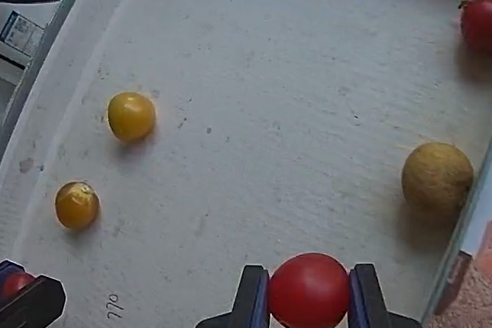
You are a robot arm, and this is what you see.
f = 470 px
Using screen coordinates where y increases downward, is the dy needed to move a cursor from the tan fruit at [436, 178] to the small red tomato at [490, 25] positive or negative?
Negative.
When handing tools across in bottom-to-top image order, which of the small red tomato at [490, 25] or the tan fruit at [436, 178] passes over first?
The tan fruit.
